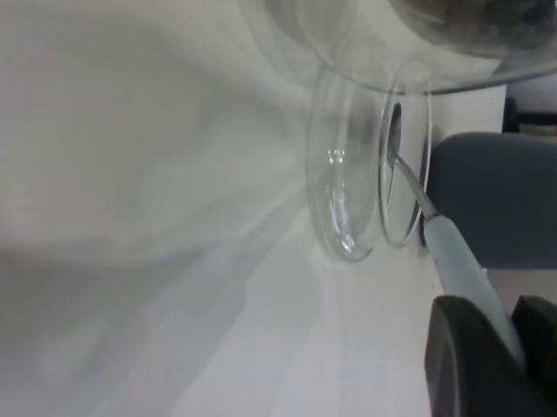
1. What's the z-distance of the point at column 390, row 236 from the camera?
29.8 cm.
2. What's the z-distance of the point at column 112, row 359 from the camera?
11.2 cm.
3. What's the z-distance of the point at column 373, row 320 from the camera?
28.3 cm.
4. What's the z-distance of the point at column 184, row 204 from the camera?
12.8 cm.
5. What's the z-distance of the point at column 168, row 296 from the camera?
12.6 cm.
